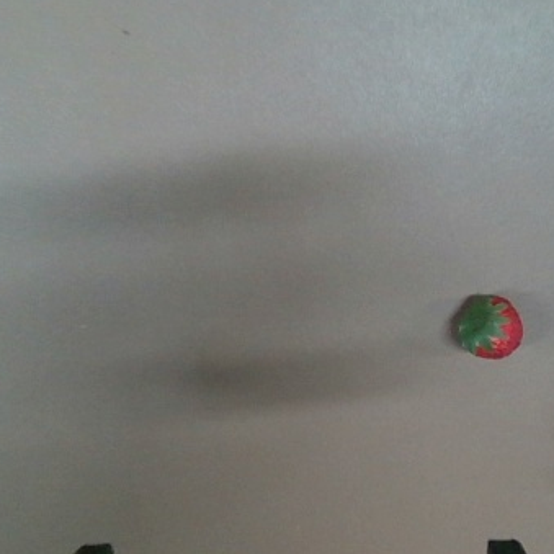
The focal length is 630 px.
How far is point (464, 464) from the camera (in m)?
0.36
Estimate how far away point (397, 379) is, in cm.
35.0
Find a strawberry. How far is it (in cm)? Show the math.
Position in the image: (491, 329)
Edges: (456, 326), (522, 326)
Apparent size = 522 - 456 = 66 px
Physical size ≈ 3.3 cm
Distance from the camera = focal length * physical size / apparent size = 630 * 3.3 / 66 = 31.5 cm
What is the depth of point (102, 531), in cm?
38.5
